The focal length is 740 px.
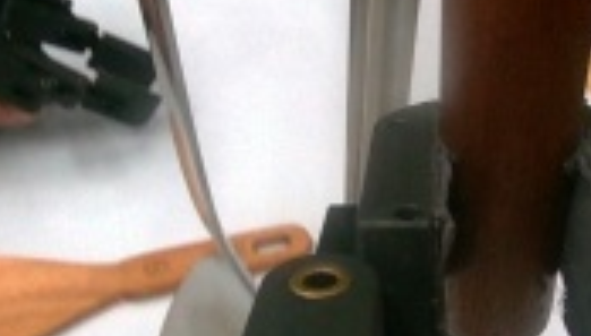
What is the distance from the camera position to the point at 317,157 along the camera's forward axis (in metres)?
0.452

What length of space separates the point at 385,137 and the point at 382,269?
24 millimetres

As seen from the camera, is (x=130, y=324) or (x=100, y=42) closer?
(x=130, y=324)

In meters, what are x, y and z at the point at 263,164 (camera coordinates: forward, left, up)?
(0.451, 0.017, 0.002)

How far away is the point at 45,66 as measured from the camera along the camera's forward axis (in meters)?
0.406

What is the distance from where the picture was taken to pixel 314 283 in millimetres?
74

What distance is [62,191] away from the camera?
438 mm

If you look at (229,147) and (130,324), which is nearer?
(130,324)

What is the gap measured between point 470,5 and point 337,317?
0.037 metres

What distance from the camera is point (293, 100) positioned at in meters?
0.493

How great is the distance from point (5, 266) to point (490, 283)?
1.114ft

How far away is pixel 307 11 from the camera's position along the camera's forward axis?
567 millimetres

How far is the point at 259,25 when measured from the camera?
0.555m

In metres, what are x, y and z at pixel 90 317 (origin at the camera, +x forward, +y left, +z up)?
(0.378, 0.095, -0.071)

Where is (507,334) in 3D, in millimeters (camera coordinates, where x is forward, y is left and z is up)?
(103, -30, -24)

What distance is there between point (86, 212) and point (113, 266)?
50 mm

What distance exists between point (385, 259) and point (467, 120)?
0.022 metres

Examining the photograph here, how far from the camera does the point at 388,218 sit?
0.246ft

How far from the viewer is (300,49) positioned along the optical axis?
531 mm

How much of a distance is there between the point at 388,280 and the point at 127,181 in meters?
0.382
